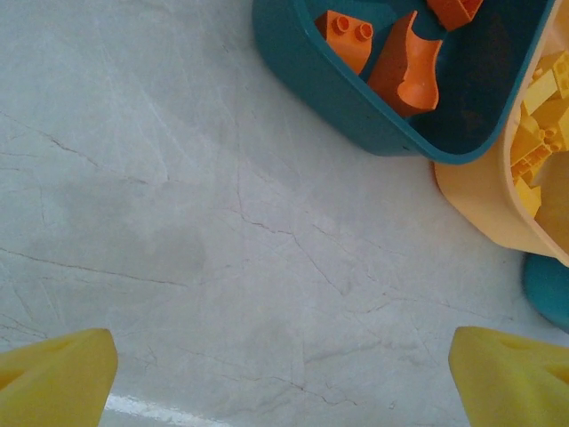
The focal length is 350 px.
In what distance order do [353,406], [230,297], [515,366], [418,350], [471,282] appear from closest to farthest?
[515,366] → [230,297] → [353,406] → [418,350] → [471,282]

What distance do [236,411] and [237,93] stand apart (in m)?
0.188

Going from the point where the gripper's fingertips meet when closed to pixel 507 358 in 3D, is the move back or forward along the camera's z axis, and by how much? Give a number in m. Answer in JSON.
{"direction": "back", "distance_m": 0.021}

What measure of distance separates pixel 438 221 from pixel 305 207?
0.418 feet

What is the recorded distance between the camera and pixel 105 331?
0.090m

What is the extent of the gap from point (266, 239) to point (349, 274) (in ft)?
0.229

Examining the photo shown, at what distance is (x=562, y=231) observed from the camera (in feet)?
0.979

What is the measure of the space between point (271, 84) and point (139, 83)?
0.247 ft

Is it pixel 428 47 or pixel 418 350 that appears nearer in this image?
pixel 428 47

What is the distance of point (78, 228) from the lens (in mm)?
167

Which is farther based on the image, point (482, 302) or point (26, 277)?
point (482, 302)

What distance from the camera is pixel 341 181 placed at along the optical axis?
236 mm

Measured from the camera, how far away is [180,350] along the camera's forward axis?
0.192 metres

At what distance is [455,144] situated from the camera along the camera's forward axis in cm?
21.3

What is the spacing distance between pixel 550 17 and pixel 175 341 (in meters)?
0.309

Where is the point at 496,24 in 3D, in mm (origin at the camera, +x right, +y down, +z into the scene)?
(156, -136, 247)

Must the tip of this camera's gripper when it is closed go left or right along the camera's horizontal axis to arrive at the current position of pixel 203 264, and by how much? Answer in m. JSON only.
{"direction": "left", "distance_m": 0.043}

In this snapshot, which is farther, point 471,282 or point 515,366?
point 471,282

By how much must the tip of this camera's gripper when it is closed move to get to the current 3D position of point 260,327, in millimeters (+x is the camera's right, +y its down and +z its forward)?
(-13, 34, 120)

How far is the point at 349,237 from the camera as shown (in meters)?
0.242

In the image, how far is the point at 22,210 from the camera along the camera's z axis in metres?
0.156

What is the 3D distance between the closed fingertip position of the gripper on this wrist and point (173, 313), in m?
0.114

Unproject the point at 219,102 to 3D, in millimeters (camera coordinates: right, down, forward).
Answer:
(-34, -63, 196)

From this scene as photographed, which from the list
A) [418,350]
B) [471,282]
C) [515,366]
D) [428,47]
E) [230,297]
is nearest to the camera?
[515,366]

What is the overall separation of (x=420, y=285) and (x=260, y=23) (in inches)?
8.64

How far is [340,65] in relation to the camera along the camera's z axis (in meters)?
0.152

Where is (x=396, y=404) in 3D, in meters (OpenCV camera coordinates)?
(0.091, 0.148, 0.269)
